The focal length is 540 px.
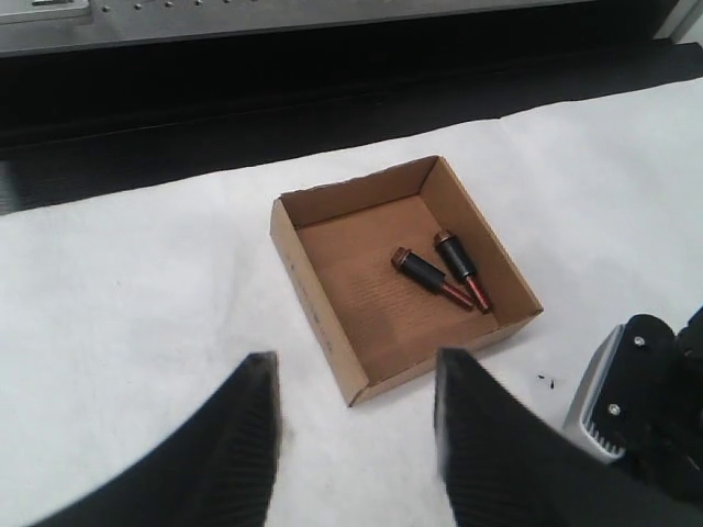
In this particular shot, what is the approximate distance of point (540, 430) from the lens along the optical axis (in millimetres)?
83

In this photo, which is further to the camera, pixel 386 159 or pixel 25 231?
pixel 386 159

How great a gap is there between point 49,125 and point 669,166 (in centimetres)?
58.6

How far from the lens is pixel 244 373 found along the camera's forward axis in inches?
4.06

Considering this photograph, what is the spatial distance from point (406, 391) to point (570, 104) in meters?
0.38

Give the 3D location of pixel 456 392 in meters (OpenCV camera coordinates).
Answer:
(0.019, 0.028, 0.100)

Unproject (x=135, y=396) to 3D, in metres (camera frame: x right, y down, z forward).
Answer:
(-0.139, 0.101, 0.351)

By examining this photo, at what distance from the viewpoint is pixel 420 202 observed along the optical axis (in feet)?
1.57

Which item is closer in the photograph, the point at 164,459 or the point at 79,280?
the point at 164,459

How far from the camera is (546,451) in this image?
0.08m

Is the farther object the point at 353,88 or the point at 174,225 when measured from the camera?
the point at 353,88

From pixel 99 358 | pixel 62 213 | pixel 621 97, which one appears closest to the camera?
pixel 99 358

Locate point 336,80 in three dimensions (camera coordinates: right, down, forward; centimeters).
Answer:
(-1.5, -15.8, 53.7)

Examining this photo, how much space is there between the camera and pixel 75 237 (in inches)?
15.66

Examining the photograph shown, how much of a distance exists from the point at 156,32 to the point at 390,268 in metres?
0.28

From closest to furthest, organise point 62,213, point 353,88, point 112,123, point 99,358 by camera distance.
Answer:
point 99,358
point 62,213
point 112,123
point 353,88

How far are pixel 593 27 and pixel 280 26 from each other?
1.236 feet

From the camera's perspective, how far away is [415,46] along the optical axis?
1.788 feet

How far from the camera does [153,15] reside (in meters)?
0.47

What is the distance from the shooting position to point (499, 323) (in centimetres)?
43.0

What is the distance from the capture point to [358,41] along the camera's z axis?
514 mm

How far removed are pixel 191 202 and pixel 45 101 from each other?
0.15 m

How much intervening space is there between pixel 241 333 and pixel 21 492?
0.15 m
